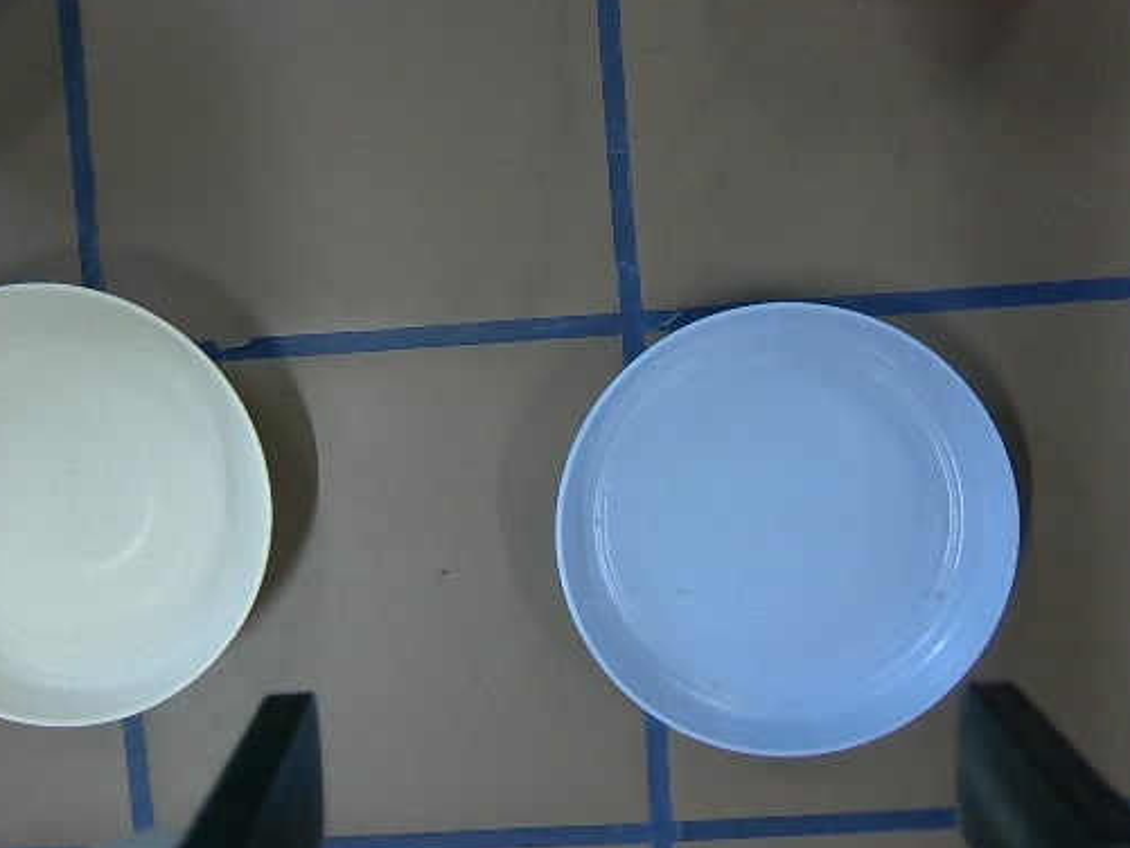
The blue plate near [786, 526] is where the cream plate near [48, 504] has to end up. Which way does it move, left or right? right
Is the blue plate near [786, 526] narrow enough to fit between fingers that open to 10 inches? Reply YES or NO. YES
